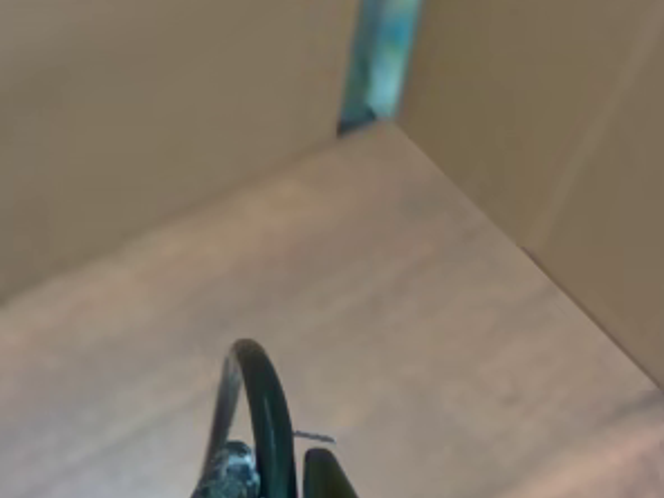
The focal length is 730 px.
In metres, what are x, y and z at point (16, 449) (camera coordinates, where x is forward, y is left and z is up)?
(0.566, 0.249, -0.158)

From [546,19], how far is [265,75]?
9.20 inches

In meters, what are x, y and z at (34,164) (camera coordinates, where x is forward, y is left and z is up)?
(0.541, 0.227, 0.064)

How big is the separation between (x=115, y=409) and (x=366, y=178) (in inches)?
13.10

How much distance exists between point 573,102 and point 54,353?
1.548ft

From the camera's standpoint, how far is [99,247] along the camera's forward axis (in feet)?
2.169

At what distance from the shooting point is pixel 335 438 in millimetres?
592

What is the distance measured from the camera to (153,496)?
556mm

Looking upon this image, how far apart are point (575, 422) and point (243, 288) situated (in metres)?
0.305

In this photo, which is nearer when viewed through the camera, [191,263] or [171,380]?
[171,380]

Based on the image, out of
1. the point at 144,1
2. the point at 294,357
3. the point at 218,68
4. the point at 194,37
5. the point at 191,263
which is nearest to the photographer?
the point at 144,1

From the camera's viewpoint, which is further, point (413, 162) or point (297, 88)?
point (413, 162)

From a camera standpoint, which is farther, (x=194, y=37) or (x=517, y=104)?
(x=517, y=104)

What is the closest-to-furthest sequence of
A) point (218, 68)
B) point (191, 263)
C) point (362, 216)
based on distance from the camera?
point (218, 68) < point (191, 263) < point (362, 216)

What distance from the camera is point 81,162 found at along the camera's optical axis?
569mm

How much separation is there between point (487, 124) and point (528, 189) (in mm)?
69

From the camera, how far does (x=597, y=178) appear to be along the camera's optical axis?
59.0 centimetres

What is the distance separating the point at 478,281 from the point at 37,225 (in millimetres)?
396

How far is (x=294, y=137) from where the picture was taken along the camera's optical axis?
72.2 cm

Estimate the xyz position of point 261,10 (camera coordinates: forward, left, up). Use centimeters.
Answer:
(56.7, 5.7, 19.0)

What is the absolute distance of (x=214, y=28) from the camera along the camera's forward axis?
1.808 feet

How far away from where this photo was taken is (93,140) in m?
0.558

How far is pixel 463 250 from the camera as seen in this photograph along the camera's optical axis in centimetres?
70.7
